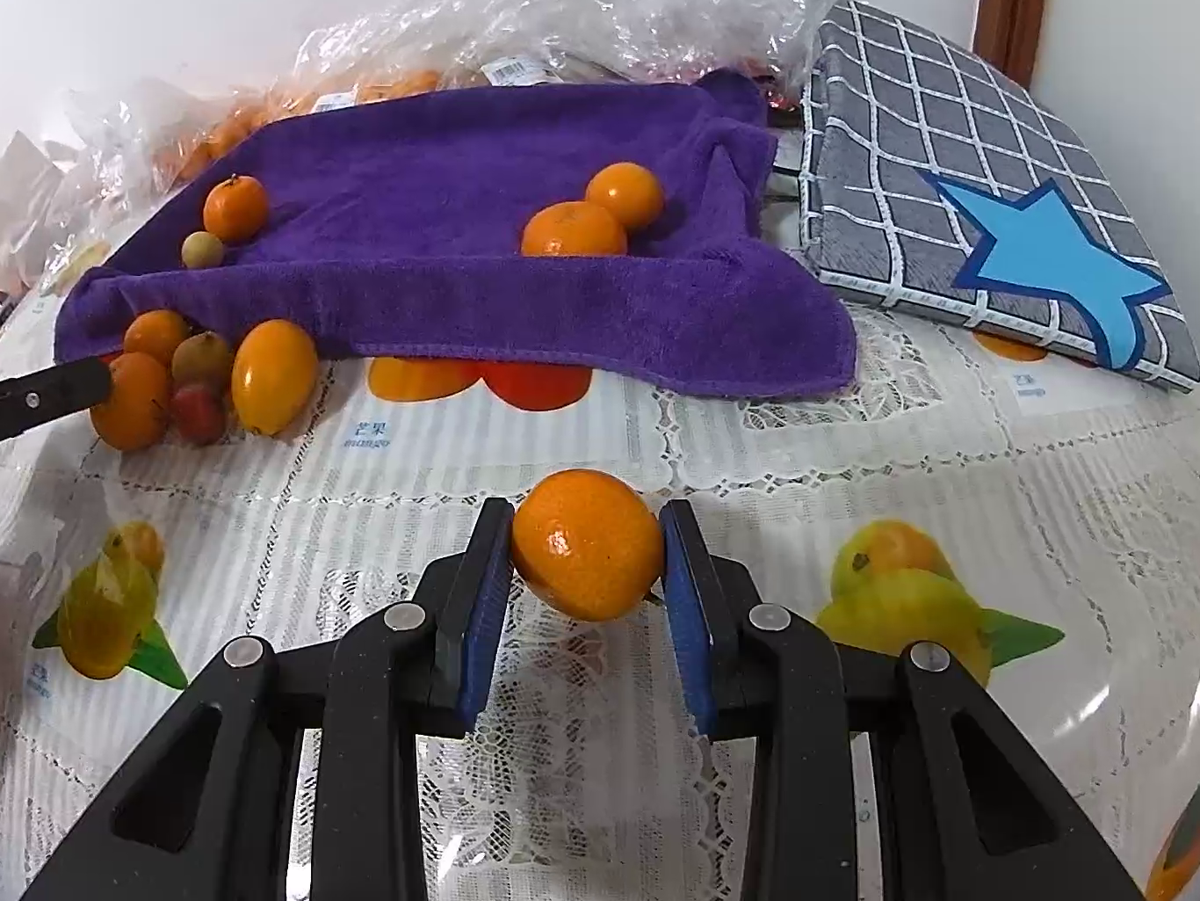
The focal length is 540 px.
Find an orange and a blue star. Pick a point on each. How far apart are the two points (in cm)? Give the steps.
Orange: pixel (588, 546), depth ≈ 10.0 cm
Blue star: pixel (1037, 248), depth ≈ 19.4 cm
Gap in the image plane ≈ 24.4 cm
Depth gap = 19.4 - 10.0 = 9.4 cm
Straight-line distance = sqrt(gap in the image plane^2 + depth gap^2) = sqrt(24.4^2 + 9.4^2) = 26.1 cm
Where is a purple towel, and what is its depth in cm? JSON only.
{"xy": [402, 205], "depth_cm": 27.2}
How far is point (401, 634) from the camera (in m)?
0.070
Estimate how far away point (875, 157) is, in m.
0.252
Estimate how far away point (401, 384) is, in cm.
18.5
